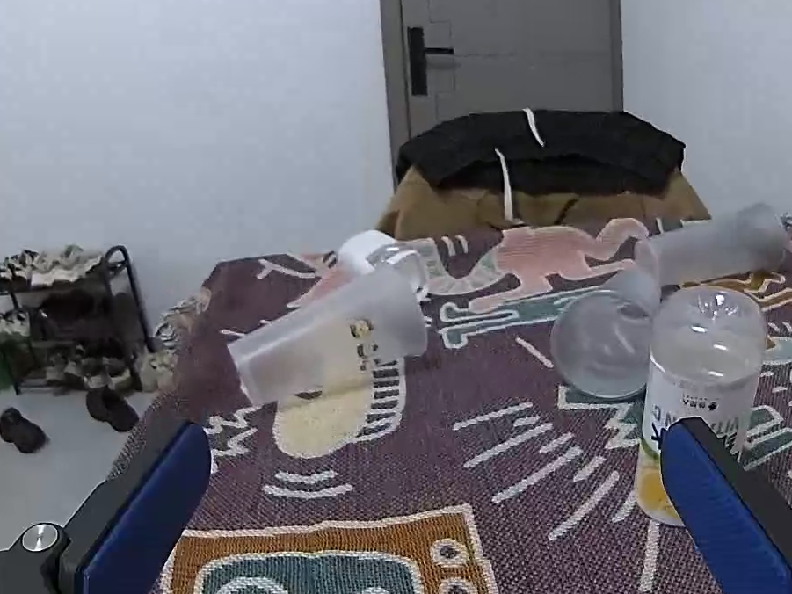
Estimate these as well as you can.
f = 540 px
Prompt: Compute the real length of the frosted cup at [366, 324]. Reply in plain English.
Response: The estimated length of the frosted cup at [366, 324] is 0.153 m.

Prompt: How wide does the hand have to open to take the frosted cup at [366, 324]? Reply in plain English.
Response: The real-world width of the frosted cup at [366, 324] is close to 0.075 m.

